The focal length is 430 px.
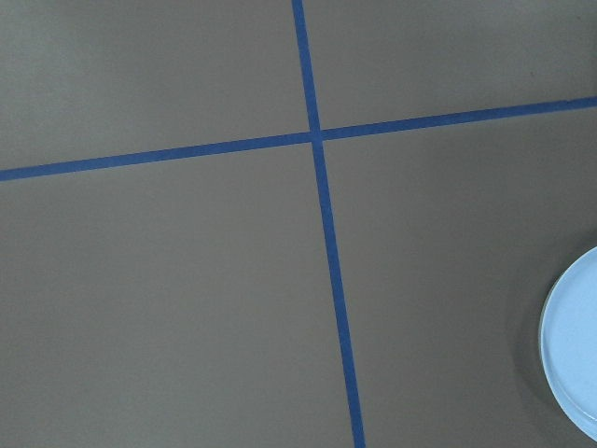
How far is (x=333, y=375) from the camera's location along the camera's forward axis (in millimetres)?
376

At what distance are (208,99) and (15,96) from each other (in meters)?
0.178

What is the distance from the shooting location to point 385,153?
15.37 inches

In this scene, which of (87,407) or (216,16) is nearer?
(87,407)

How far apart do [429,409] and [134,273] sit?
0.283 m

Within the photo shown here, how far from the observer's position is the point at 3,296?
1.255 feet

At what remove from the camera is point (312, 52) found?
39.7 centimetres

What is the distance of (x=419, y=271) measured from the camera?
383mm

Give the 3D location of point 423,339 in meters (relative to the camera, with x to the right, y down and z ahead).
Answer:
(0.109, 0.098, 0.378)

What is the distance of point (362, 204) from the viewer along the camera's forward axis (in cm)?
38.7

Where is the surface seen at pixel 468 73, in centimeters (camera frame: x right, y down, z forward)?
(15.5, -14.0, 39.5)

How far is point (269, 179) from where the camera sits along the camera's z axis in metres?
0.389

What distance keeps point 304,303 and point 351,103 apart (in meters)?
0.185

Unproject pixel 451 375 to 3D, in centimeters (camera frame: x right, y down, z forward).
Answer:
(13.2, 12.9, 37.6)

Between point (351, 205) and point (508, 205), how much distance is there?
0.140 metres

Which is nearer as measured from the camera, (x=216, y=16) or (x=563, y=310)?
(x=563, y=310)

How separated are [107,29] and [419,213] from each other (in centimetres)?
33.1

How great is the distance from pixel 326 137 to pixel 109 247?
217 millimetres

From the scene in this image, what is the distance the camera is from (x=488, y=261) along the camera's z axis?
0.383 metres

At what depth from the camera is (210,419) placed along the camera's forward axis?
1.227 feet
